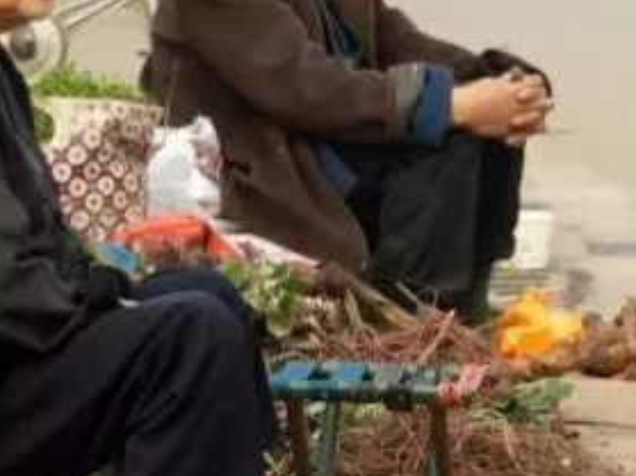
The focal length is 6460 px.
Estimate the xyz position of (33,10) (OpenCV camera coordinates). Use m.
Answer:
(-0.40, -0.32, 9.01)

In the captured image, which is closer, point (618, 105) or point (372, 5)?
point (372, 5)

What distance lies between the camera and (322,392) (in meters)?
9.56

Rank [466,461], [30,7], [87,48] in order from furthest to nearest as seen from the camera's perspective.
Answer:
1. [87,48]
2. [466,461]
3. [30,7]

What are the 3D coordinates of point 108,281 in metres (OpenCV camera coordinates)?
(-0.29, 0.06, 9.06)

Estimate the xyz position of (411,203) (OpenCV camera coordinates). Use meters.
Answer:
(0.18, -0.07, 12.35)

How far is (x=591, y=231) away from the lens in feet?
51.2

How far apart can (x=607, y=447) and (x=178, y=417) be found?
3456 mm

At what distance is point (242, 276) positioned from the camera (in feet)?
38.6

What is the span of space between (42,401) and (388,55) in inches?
165

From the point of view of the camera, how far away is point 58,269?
887cm

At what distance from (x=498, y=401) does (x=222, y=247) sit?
71 cm

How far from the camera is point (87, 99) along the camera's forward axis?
12647 millimetres

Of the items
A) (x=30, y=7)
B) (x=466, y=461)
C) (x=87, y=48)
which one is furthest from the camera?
(x=87, y=48)

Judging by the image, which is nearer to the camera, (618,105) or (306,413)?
(306,413)

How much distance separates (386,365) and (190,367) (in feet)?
4.02

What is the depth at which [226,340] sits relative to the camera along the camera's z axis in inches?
347

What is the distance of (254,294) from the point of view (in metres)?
11.7

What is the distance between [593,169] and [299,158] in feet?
14.9

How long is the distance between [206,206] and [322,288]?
3.47 ft

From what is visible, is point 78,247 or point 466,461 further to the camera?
point 466,461

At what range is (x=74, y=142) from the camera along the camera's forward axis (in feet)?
41.0

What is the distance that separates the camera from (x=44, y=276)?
28.5 feet
